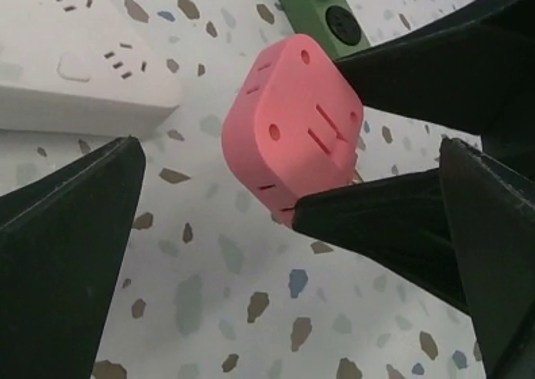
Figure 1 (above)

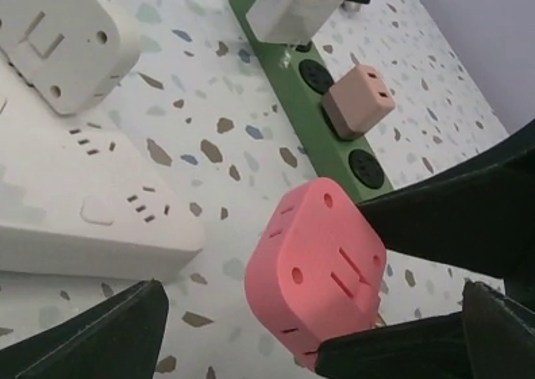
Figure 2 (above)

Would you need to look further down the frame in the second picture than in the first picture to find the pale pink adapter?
yes
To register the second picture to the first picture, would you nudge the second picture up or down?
up
